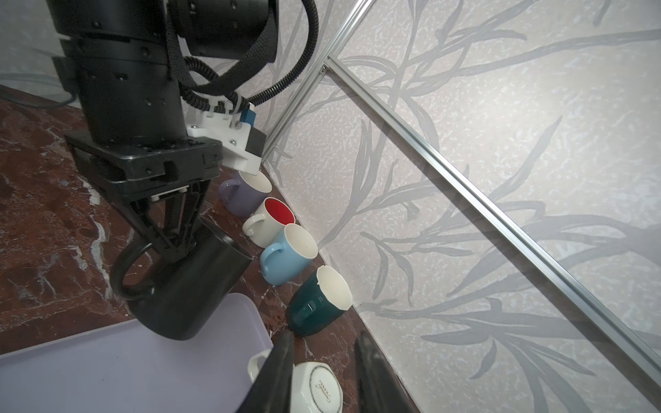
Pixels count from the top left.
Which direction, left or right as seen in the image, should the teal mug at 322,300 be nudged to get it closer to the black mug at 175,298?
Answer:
left
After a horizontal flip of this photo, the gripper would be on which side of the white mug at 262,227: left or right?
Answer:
left
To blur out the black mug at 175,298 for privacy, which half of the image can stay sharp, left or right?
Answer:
right
